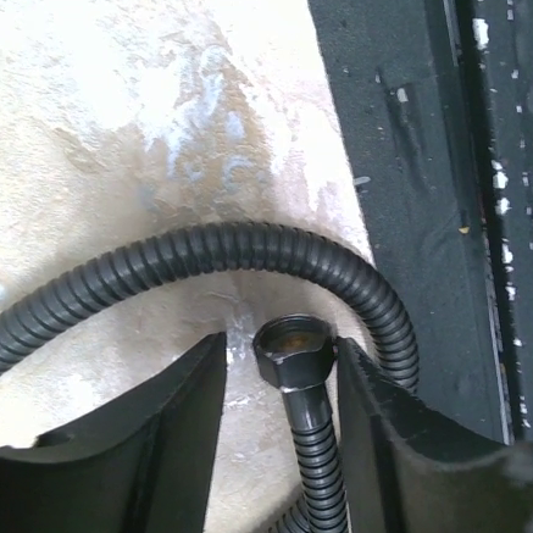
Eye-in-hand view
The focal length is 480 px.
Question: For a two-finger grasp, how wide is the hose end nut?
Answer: ~2.4cm

